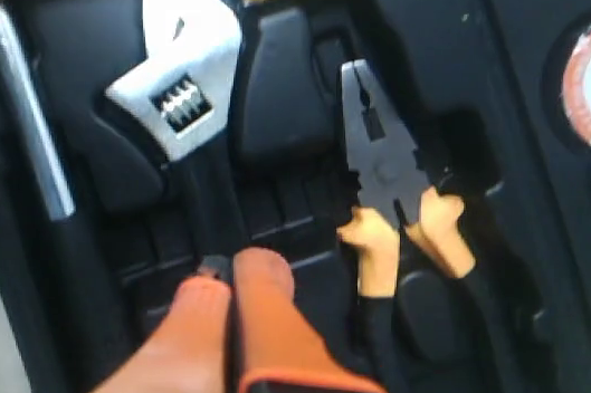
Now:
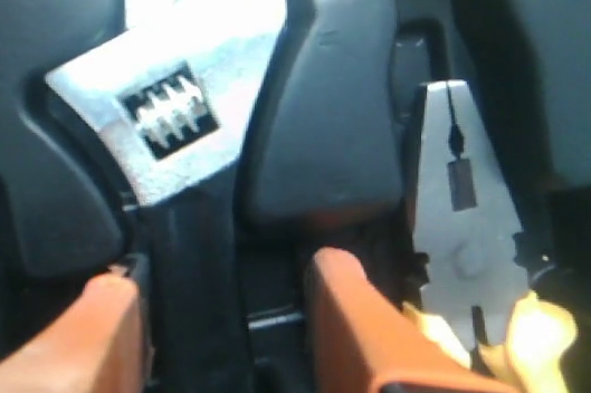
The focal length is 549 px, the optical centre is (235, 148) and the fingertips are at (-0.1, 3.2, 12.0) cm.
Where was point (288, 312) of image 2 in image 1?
[278, 225]
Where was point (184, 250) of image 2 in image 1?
[202, 187]
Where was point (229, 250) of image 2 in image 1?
[230, 184]
